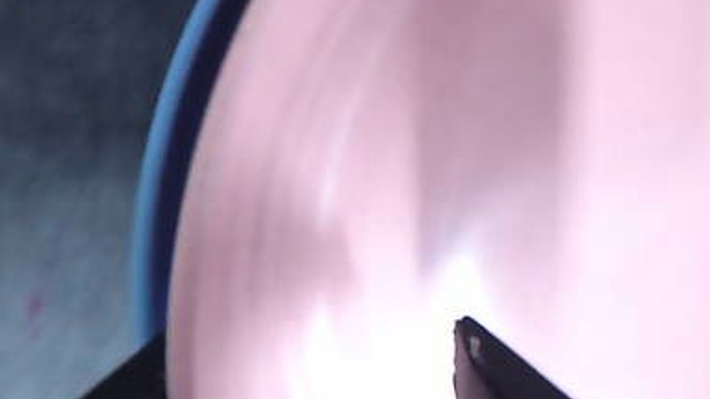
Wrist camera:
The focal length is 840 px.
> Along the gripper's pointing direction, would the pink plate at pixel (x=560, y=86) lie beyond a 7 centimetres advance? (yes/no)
no
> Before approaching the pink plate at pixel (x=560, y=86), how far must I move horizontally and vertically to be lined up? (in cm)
The offset is 4.0 centimetres right and 2.9 centimetres up.
